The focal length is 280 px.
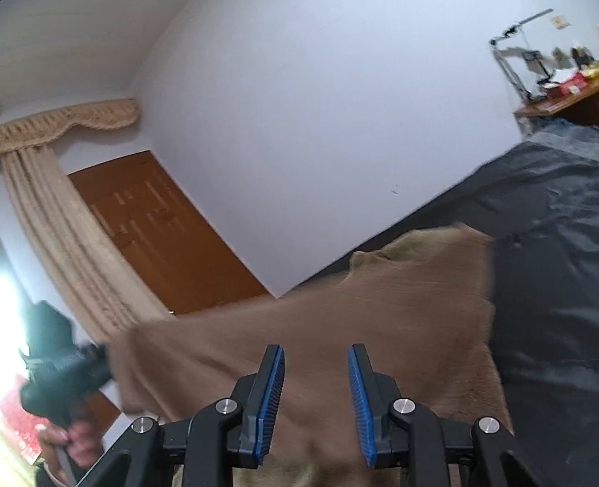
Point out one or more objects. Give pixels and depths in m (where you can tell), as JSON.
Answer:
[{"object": "desk", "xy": [592, 90]}, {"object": "dark bed", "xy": [587, 299]}, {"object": "garment", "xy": [311, 322]}, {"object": "wall", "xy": [311, 115], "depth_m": 1.561}]

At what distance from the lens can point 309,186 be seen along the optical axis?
1.737 meters

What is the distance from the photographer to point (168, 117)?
1818 millimetres

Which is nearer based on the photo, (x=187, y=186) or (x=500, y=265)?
(x=500, y=265)

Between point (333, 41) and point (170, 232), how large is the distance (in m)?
1.531

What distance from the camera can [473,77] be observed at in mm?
1196

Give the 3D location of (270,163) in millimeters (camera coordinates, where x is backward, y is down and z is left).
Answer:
(-1740, -506, 182)

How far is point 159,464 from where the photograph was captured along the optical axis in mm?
54

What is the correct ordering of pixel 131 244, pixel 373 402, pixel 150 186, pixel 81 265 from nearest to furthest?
pixel 373 402 → pixel 81 265 → pixel 131 244 → pixel 150 186

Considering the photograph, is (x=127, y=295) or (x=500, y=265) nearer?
(x=500, y=265)

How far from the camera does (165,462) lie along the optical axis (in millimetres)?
57

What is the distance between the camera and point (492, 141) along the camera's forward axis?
130.8cm

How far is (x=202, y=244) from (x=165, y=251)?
0.972 ft

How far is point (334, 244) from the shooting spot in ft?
6.022

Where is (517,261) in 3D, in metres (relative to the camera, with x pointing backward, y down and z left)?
(-0.232, 0.012, -0.226)

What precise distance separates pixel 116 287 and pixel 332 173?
1332 millimetres

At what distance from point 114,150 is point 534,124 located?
2.718m

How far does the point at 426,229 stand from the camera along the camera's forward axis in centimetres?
46.4
